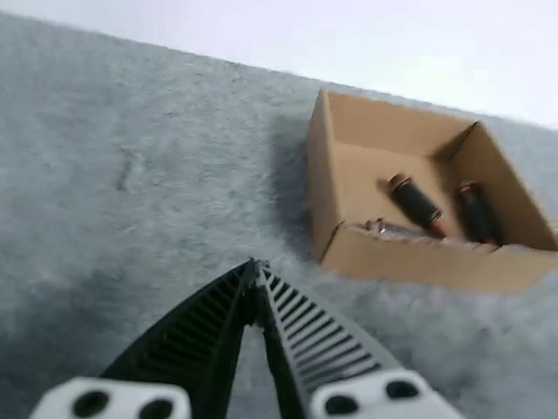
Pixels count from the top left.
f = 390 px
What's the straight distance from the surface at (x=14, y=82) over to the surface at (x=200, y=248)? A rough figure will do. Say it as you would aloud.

two hundred thirty-two millimetres

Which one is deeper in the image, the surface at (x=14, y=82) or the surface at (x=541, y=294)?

the surface at (x=14, y=82)

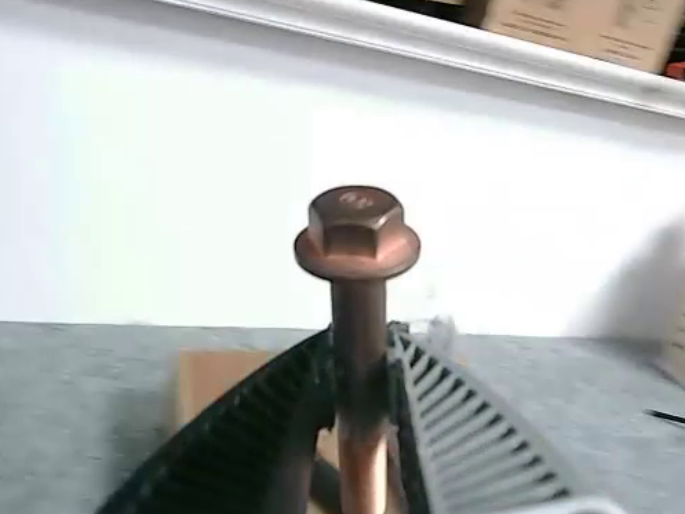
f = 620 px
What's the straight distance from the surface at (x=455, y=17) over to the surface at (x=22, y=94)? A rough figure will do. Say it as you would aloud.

three hundred thirteen millimetres

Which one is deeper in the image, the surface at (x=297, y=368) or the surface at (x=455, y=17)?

the surface at (x=455, y=17)

